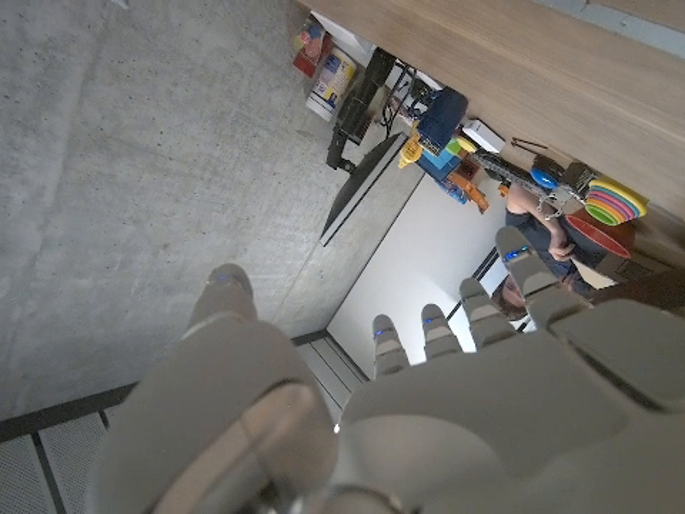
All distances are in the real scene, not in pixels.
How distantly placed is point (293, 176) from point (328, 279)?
958mm

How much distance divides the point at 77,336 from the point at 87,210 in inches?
18.62

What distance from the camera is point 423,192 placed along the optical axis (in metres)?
2.352

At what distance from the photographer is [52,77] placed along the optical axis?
742 mm

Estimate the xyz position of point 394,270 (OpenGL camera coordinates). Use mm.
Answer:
(413, -101, -2441)

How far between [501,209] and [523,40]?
1974mm

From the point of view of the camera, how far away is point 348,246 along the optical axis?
2.171 m

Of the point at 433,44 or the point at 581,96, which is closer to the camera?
the point at 581,96

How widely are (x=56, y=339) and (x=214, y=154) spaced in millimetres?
767

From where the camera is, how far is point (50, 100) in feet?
2.495

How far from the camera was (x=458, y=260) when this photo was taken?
2.175 m

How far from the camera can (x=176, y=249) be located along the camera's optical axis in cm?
122.1

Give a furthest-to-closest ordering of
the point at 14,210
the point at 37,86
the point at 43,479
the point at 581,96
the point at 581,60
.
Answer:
the point at 43,479, the point at 14,210, the point at 37,86, the point at 581,96, the point at 581,60

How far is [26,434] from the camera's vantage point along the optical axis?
3.810 ft

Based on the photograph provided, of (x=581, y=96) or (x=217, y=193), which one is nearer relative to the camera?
(x=581, y=96)

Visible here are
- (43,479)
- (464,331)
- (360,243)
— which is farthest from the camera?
(360,243)

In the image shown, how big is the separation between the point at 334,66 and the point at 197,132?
1.672 ft

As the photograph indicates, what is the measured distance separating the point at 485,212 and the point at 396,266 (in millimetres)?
736

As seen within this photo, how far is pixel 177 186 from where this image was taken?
1.086 m

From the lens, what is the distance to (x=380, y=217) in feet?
7.483

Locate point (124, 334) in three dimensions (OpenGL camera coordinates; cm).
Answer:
(-85.2, -28.5, -128.9)

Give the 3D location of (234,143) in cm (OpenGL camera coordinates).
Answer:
(-37.1, 36.1, -114.7)
